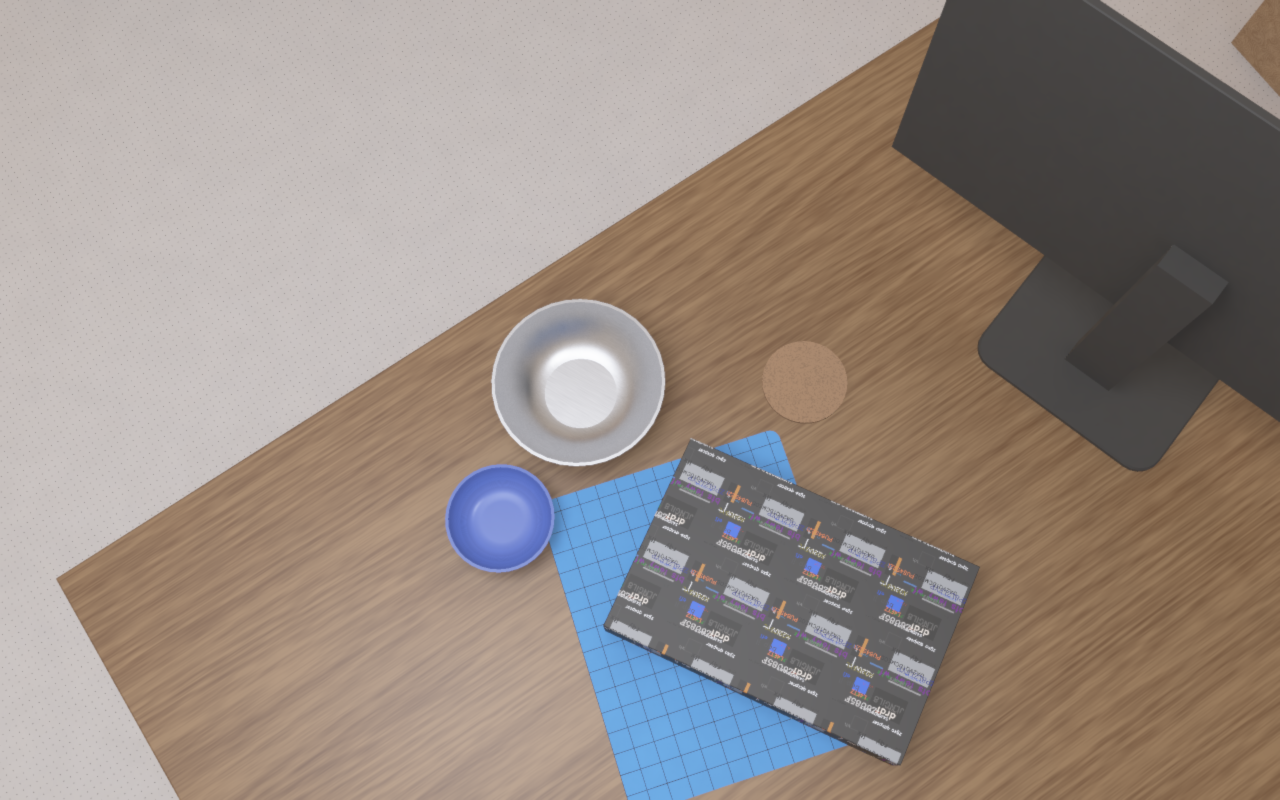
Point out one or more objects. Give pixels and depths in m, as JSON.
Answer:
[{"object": "bowl", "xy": [578, 382], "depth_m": 1.398}, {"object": "monitor", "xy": [1111, 211], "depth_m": 1.161}]

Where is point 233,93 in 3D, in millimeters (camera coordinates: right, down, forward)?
(-755, -569, 2470)

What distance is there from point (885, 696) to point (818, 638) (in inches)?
3.22

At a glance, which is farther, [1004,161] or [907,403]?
[907,403]

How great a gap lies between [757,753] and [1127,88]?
27.41 inches

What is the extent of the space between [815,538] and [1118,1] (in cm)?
165.2

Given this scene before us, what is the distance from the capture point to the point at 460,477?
1377mm

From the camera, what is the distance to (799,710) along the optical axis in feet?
4.118

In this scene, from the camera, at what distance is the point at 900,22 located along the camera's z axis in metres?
2.487

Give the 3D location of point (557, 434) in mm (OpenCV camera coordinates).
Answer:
(-86, 36, 1379)

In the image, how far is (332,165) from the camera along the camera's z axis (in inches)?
95.59

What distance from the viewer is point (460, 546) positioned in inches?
52.61

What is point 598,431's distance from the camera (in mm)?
1382

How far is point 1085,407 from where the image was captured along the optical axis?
1.376 metres

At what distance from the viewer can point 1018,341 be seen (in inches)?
54.95

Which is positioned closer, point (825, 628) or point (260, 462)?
point (825, 628)

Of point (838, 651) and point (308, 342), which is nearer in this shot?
point (838, 651)

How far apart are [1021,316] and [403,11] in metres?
1.536
